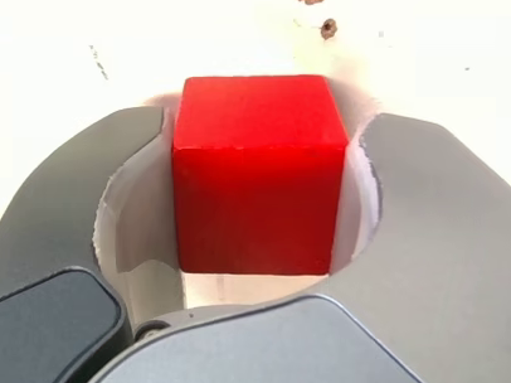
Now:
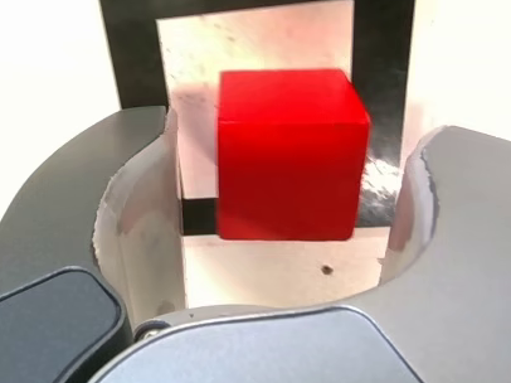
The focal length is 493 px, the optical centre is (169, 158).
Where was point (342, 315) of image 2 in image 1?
on the gripper
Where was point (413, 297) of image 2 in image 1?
on the gripper
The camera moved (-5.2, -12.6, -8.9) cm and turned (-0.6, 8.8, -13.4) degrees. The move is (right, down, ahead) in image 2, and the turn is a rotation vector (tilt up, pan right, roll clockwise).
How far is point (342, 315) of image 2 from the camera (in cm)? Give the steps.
Match in image 1: it moves with the camera, so can't triangulate
Depth ~ 6.0 cm
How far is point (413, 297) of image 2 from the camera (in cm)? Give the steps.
Match in image 1: it moves with the camera, so can't triangulate
Depth ~ 6.1 cm
